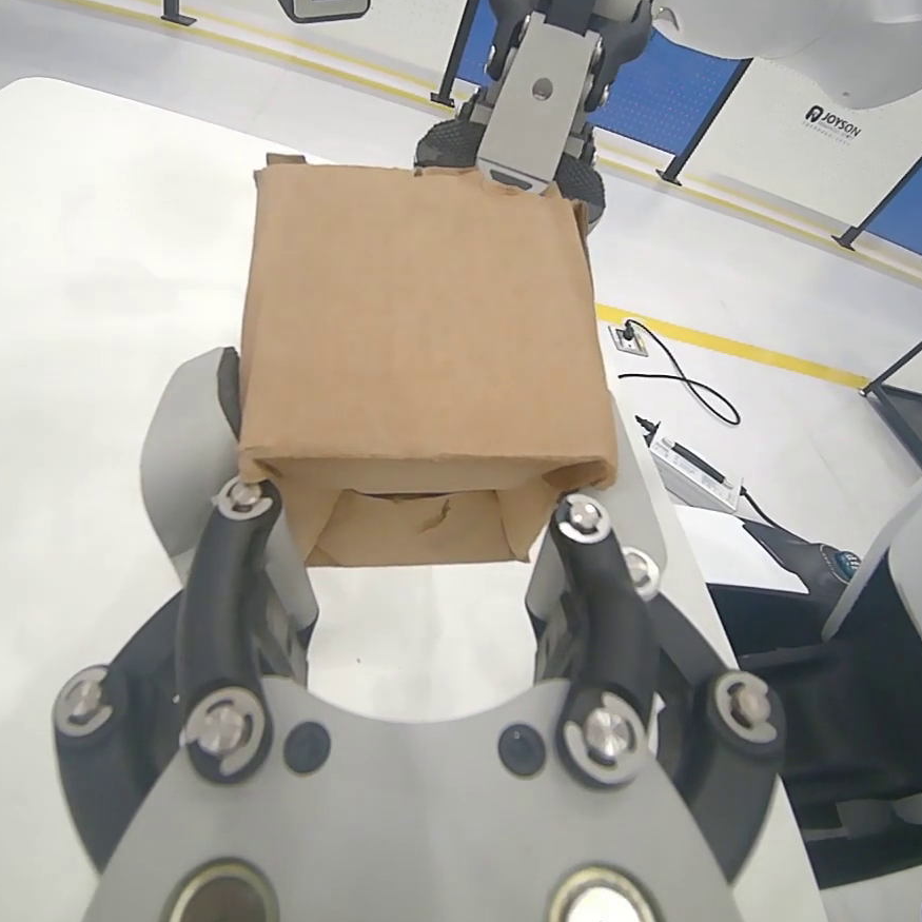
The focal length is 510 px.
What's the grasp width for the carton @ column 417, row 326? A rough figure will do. approximately 3 inches
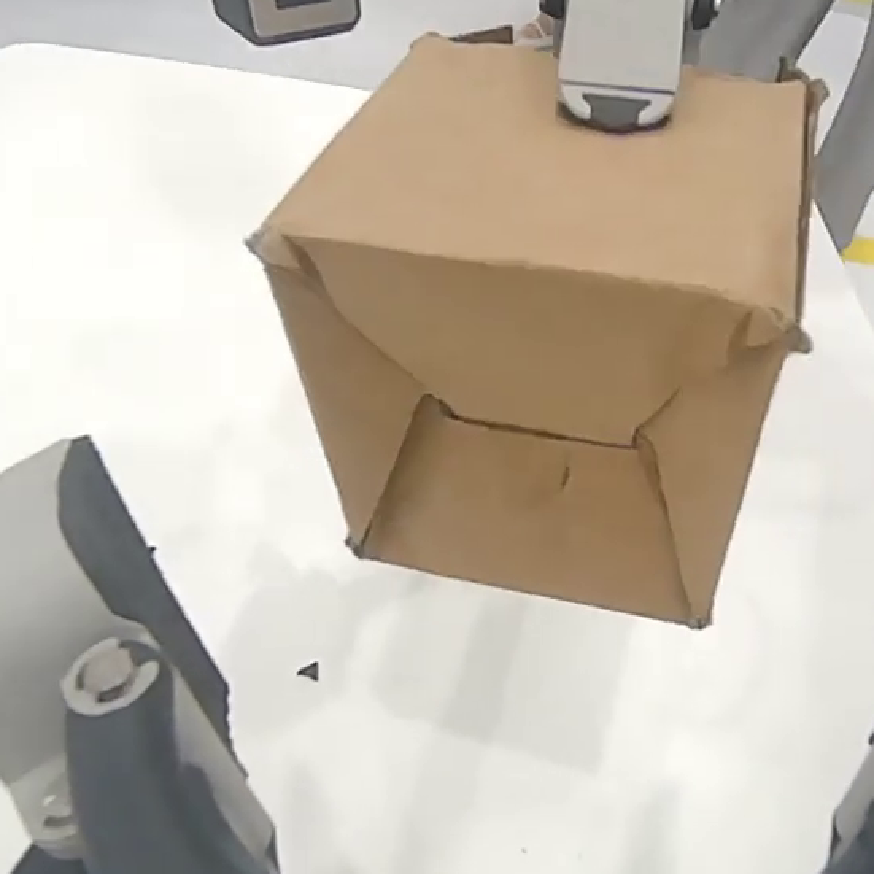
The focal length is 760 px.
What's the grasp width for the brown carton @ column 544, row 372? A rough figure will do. approximately 3 inches
